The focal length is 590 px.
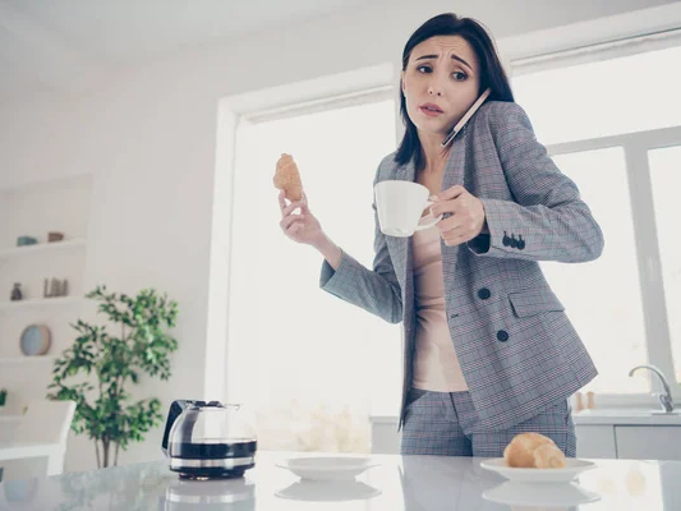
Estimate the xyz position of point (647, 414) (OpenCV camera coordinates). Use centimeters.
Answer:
(123, 64, 236)

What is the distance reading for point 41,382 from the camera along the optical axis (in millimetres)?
4226

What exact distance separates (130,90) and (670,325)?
365cm

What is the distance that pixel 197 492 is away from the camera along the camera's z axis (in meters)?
0.63

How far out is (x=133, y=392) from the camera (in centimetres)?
364

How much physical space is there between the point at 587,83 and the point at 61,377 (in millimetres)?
3348

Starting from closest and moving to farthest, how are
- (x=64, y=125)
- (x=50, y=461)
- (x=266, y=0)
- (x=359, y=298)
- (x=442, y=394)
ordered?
(x=442, y=394), (x=359, y=298), (x=50, y=461), (x=266, y=0), (x=64, y=125)

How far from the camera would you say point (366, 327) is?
330 centimetres

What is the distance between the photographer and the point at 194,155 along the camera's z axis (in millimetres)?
3808

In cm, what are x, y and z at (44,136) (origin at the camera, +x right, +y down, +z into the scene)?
(-221, -89, 450)

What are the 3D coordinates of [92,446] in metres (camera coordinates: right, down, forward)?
(-1.53, 1.18, 3.71)

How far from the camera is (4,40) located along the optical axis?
3837 millimetres

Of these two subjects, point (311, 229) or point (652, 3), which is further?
point (652, 3)

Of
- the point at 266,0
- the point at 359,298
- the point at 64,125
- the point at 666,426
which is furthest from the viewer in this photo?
the point at 64,125

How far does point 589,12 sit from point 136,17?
2.63 meters

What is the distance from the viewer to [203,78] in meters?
3.92

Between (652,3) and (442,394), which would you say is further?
(652,3)

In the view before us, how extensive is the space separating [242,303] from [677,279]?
2.47 m

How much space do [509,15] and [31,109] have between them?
3.58 meters

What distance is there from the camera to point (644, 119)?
2973 millimetres

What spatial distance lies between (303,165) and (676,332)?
91.2 inches

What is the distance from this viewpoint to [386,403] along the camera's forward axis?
3.16 metres

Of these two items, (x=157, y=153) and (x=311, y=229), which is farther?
(x=157, y=153)
